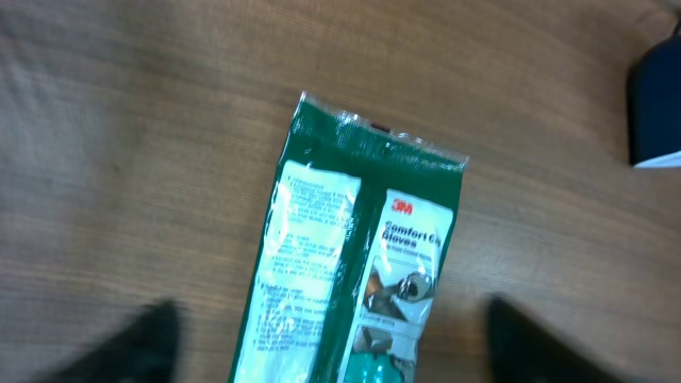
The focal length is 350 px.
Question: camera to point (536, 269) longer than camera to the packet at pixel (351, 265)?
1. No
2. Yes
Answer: 2.

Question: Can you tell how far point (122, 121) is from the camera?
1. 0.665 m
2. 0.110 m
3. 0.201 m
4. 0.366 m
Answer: 3.

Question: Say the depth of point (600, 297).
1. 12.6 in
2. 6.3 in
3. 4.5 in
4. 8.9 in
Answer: 1.

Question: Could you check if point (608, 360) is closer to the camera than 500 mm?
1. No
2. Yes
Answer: 2.

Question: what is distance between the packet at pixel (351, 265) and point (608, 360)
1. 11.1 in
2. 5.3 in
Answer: 1.

